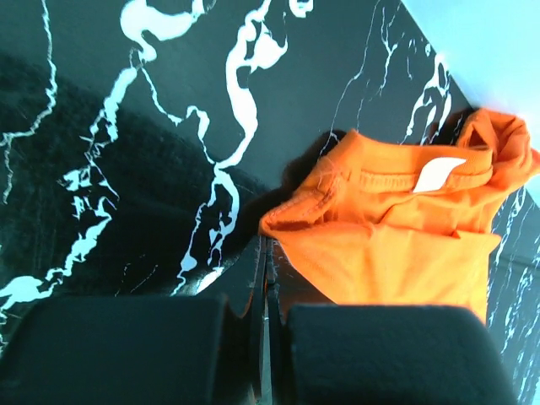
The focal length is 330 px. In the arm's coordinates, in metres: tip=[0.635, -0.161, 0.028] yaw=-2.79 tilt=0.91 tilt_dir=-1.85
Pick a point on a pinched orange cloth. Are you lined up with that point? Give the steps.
Pinched orange cloth: pixel (374, 242)
Going straight down, the gripper lands at: (267, 248)
Offset right in the image ≈ 0.073 m
Offset up in the image ≈ -0.008 m
Image right, in the arm's axes = (cos(yaw), sin(yaw)) = (cos(-2.79), sin(-2.79)) = (-0.939, -0.344)
Image up, in the arm's axes = (-sin(yaw), cos(yaw)) = (0.344, -0.939)
Move = offset right * image right + offset up * image up = 0.073 * (-0.939, -0.344) + (-0.008) * (0.344, -0.939) = (-0.071, -0.018) m
New position = tip + move = (0.635, -0.161) + (-0.071, -0.018) = (0.564, -0.179) m
Distance to move = sqrt((-0.071)^2 + (-0.018)^2) = 0.073 m
Lined up (within 0.02 m)? 0.073 >= 0.02, so no
